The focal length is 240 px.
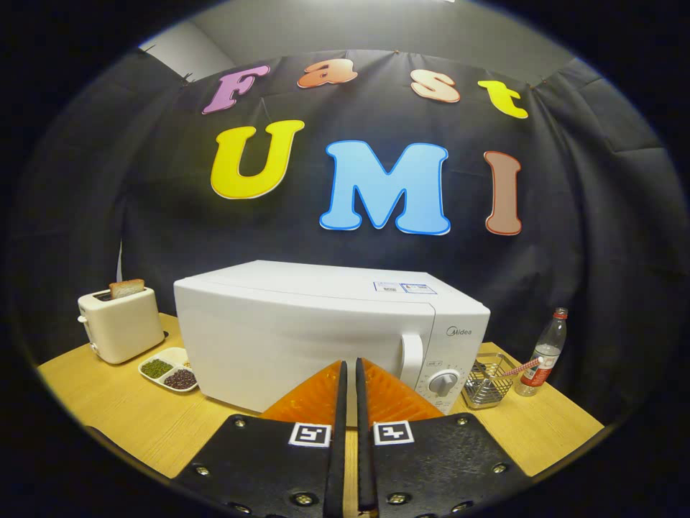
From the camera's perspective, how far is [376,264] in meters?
0.599

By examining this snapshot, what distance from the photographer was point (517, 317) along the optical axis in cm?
58.2

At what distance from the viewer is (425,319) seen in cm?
23.7

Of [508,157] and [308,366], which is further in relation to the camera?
[508,157]

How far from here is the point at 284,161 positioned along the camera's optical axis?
2.025ft

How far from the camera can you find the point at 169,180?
0.637 meters

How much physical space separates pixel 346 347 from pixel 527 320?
0.685 m

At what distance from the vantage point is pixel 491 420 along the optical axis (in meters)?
0.247

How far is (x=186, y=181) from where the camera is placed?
2.090ft

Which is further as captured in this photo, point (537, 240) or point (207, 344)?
point (537, 240)

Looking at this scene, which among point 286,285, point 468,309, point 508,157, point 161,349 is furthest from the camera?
point 508,157

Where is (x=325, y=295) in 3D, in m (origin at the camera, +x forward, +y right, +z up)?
(0.263, -0.023, -0.047)

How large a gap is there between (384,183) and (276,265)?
1.196 feet

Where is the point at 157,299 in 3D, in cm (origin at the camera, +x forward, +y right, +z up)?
(65.4, -69.4, -16.1)

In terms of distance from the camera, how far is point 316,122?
613 millimetres

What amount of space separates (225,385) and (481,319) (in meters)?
0.361

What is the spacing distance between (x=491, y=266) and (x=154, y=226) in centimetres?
113.0

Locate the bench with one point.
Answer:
[122,417]
